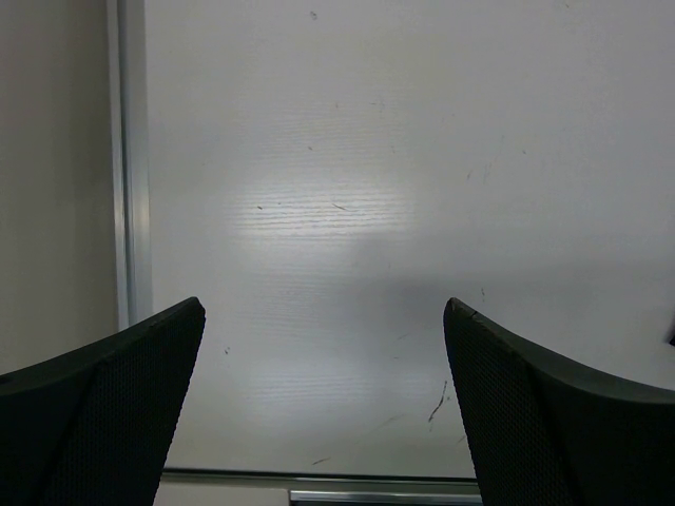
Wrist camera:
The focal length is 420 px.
distance camera pixel column 348, row 203
Tell me briefly.
Answer:
36.6 cm from the camera.
please estimate depth for pixel column 259, row 365
Tell me briefly.
Answer:
Roughly 37.9 cm from the viewpoint.
please estimate depth for pixel column 217, row 246
Answer in a sentence.
Answer:
That's 37.7 cm.
Find the depth of pixel column 287, row 447. Answer in a sentence.
Answer:
The camera is 38.2 cm from pixel column 287, row 447.
What's the camera depth reading for pixel column 640, row 81? Tell me briefly.
Answer:
34.4 cm, roughly.
